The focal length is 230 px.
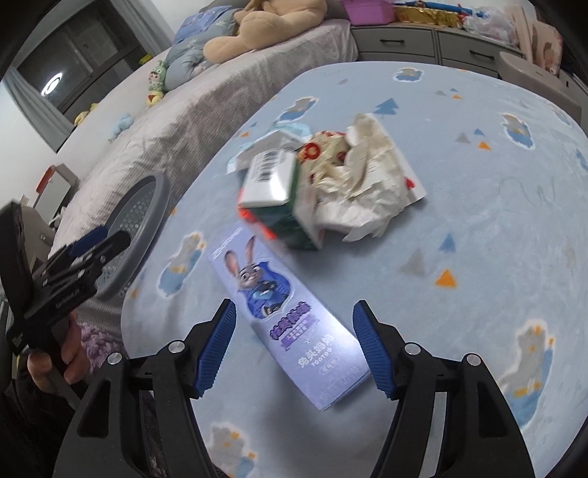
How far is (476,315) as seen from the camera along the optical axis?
0.111m

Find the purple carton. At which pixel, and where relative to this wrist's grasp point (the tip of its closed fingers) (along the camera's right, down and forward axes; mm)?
(283, 320), offset (-8, 8, 1)

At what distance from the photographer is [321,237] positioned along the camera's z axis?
0.174 metres

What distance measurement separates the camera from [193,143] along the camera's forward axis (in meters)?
0.550

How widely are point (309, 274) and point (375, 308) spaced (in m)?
0.058

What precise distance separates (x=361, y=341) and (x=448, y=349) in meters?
0.074

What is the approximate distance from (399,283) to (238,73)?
0.756 m

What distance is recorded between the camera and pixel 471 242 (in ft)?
0.444

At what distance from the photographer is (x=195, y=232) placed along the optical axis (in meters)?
0.256

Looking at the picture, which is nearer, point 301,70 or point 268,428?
point 268,428

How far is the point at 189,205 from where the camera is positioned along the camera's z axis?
292 mm

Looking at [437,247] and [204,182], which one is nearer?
[437,247]

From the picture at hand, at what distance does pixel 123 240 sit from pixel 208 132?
20.92 inches

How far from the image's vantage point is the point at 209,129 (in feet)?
1.866

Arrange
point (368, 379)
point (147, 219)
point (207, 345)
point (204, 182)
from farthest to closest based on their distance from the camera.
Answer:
point (204, 182)
point (147, 219)
point (368, 379)
point (207, 345)

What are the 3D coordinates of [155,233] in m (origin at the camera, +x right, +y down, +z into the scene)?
(-0.201, -0.019, 0.281)

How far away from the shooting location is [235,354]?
0.534ft

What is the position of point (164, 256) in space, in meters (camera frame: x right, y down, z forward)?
(-0.170, 0.013, 0.260)
